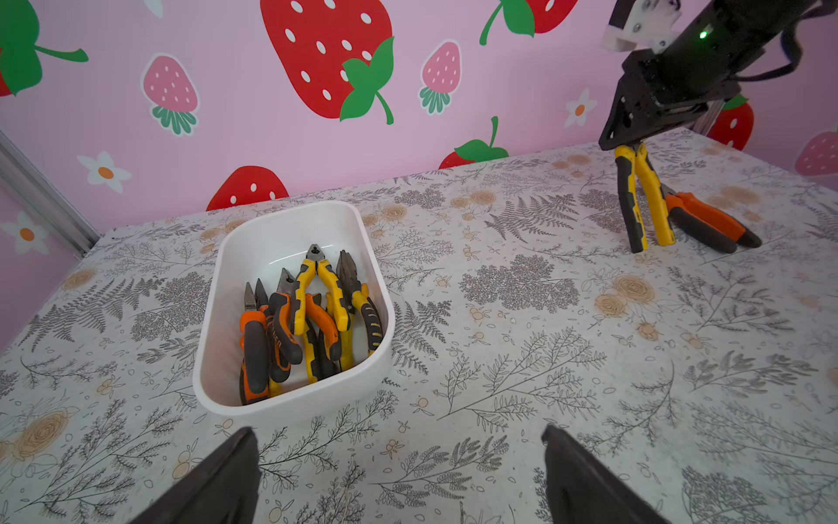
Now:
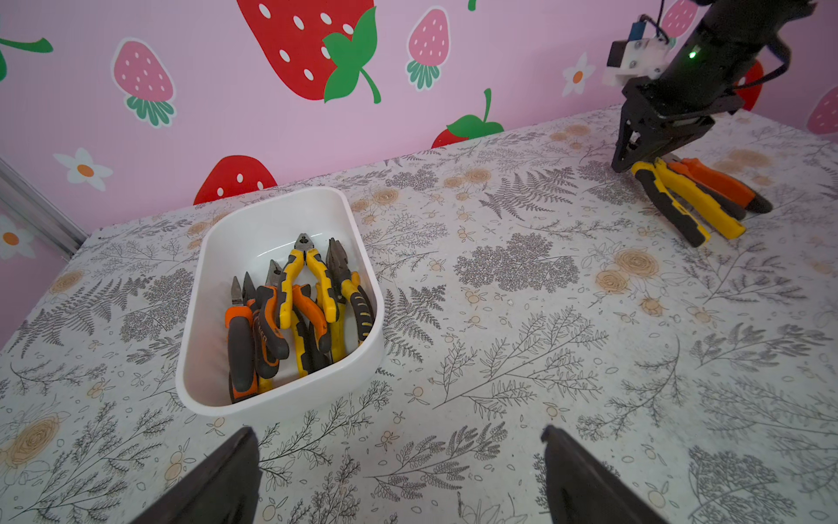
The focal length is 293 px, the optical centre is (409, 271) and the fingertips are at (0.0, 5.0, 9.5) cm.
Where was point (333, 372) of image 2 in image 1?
[342, 380]
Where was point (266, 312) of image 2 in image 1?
[280, 318]
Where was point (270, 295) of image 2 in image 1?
[283, 302]
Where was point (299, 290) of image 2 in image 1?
[311, 299]
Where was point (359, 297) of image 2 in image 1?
[369, 308]
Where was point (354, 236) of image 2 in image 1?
[366, 250]
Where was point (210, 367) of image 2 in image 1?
[224, 368]
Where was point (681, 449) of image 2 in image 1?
[675, 469]
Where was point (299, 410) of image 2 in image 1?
[307, 415]
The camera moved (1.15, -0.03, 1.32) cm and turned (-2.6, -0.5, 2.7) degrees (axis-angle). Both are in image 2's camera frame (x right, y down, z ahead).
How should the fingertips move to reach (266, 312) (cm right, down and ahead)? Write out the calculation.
Match in image 1: (280, 318)
Lens distortion: small
Without the rotation = (280, 318) rotated by (2.6, 0.5, -2.7) degrees = (286, 310)
Shift in x = 286 - 266 = 20 px
Pixels from centre = 286 - 409 = -123 px
Depth = (focal length * move right - pixels from centre * move ahead) / shift = (293 * 1.15 - (-123) * 1.32) / 20 = (336.95 - (-162.36)) / 20 = 499.31 / 20 = 25.0 cm
Right of the camera: about -12.1 cm
Down from the camera: about 3.3 cm
From the fingertips = (right, down, depth) - fingertips = (-12.1, 3.3, 25.0) - (0.0, 5.0, 9.5) = (-12.1, -1.7, 15.5) cm
Between the fingers? no
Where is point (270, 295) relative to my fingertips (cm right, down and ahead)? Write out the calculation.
Match in image 1: (283, 302)
Lens distortion: small
Without the rotation = (283, 302) rotated by (2.6, 0.5, -2.7) degrees = (288, 294)
Shift in x = 288 - 270 = 18 px
Pixels from centre = 288 - 409 = -121 px
Depth = (focal length * move right - pixels from centre * move ahead) / shift = (293 * 1.15 - (-121) * 1.32) / 18 = (336.95 - (-159.72)) / 18 = 496.67 / 18 = 27.6 cm
Right of the camera: about -13.0 cm
Down from the camera: about 2.1 cm
From the fingertips = (right, down, depth) - fingertips = (-13.0, 2.1, 27.6) - (0.0, 5.0, 9.5) = (-13.0, -2.9, 18.1) cm
Between the fingers? no
